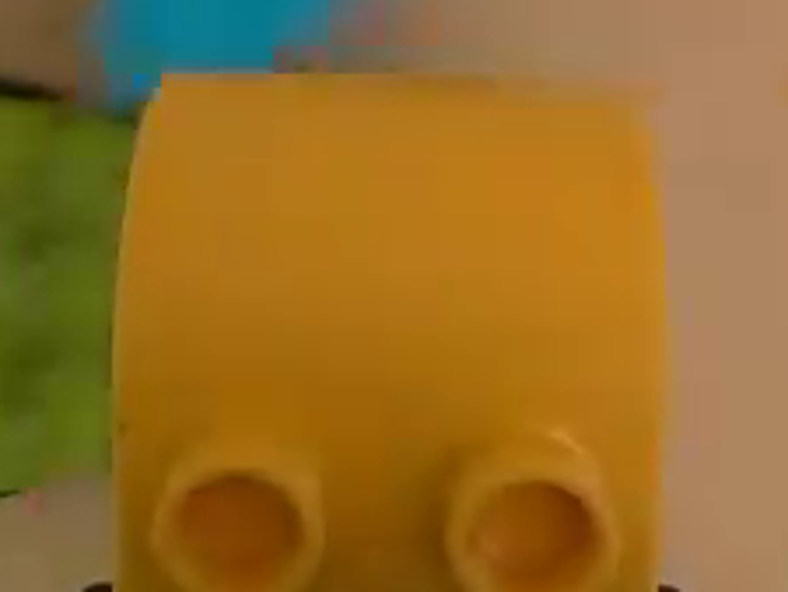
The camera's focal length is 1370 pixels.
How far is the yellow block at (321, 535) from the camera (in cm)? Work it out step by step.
Real size ≈ 3.2 cm
Edges: (117, 535), (660, 535)
Size in pixels = 660 - 117 = 543 px
Distance from the camera = focal length × real size / size in pixels = 1370 × 3.2 / 543 = 8.1 cm
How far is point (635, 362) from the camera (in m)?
0.080
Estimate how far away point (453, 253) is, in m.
0.081
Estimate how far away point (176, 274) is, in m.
0.081
